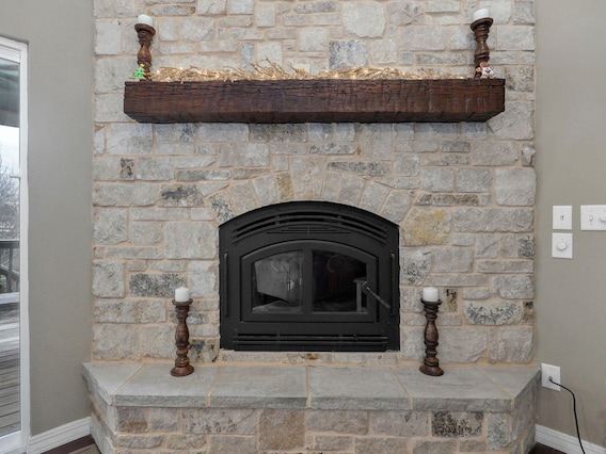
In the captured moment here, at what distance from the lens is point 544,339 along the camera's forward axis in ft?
5.76

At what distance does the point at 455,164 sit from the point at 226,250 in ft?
4.42

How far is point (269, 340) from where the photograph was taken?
178 cm

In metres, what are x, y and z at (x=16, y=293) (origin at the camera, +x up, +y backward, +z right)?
(-0.34, -1.56, -1.47)

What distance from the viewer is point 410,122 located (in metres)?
1.76

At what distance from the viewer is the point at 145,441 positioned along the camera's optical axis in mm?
1441

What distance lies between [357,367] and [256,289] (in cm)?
70

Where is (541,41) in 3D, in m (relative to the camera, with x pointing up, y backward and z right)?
(0.99, -1.75, 1.26)

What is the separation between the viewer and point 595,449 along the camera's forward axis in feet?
5.24

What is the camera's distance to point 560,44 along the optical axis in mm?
1702

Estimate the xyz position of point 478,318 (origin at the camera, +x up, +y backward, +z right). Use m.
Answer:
(-0.50, -1.77, 0.95)

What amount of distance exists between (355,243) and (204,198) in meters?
0.88

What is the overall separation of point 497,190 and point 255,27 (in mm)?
1601

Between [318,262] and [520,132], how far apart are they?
4.26ft

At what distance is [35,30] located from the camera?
1528 millimetres

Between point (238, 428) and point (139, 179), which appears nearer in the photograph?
point (238, 428)

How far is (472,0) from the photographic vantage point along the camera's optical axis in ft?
5.82

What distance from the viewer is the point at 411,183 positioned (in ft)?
5.81

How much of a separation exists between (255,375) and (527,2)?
8.03 feet

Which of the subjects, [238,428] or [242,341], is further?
[242,341]
